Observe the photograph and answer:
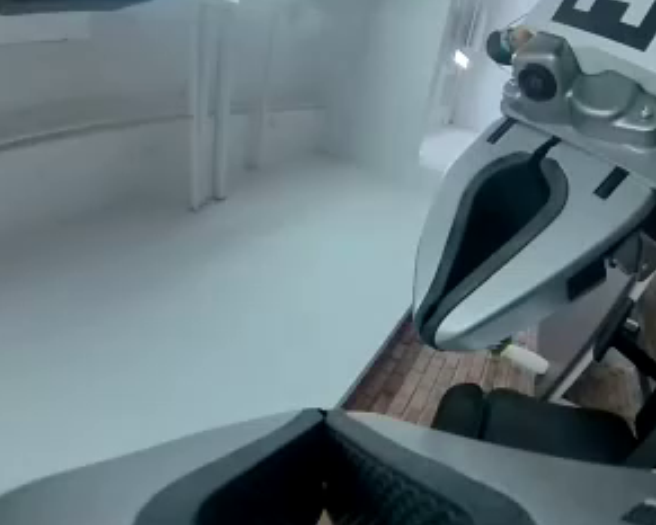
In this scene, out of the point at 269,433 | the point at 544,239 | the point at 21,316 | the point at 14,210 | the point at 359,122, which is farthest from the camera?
the point at 359,122

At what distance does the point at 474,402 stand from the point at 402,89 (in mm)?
2782

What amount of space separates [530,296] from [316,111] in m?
3.362

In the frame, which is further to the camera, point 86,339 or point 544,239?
point 86,339

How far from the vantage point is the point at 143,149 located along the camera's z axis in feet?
5.958

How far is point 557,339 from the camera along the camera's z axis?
1.380m

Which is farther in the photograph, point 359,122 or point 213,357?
point 359,122

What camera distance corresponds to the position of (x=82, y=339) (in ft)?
3.351

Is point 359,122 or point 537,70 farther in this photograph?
point 359,122

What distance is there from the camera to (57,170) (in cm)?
143.9

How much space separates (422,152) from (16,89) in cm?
335.4

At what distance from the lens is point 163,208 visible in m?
1.902

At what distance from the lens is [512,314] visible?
11.8 centimetres

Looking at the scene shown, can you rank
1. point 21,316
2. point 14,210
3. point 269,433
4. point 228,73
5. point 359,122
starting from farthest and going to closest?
1. point 359,122
2. point 228,73
3. point 14,210
4. point 21,316
5. point 269,433

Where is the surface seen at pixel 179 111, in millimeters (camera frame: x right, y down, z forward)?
(-999, -1012, 2043)

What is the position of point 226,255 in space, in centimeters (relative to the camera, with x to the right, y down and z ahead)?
(-49.5, -3.1, 161.7)

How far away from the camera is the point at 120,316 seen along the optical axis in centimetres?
115.3

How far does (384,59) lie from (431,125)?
0.859 m

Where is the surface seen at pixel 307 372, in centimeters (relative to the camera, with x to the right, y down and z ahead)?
(-6.8, 37.9, 113.5)

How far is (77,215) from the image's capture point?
163.3cm

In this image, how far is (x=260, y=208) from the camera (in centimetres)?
210.9

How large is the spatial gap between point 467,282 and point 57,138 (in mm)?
1991

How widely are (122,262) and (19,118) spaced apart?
980mm
